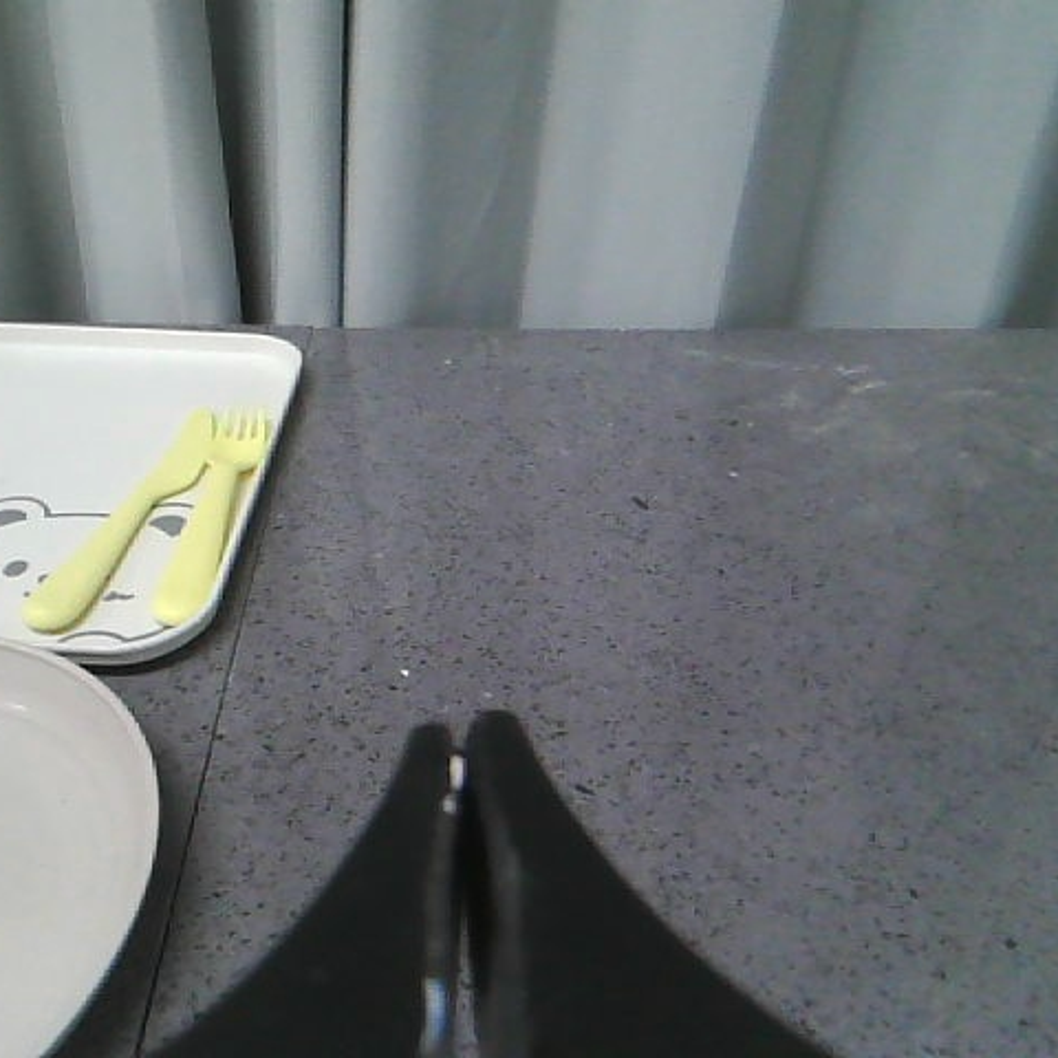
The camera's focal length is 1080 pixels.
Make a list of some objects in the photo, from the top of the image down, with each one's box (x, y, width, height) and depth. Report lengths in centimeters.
- yellow fork: [152, 410, 119, 216]; 51.0 cm
- yellow knife: [22, 410, 192, 223]; 42.3 cm

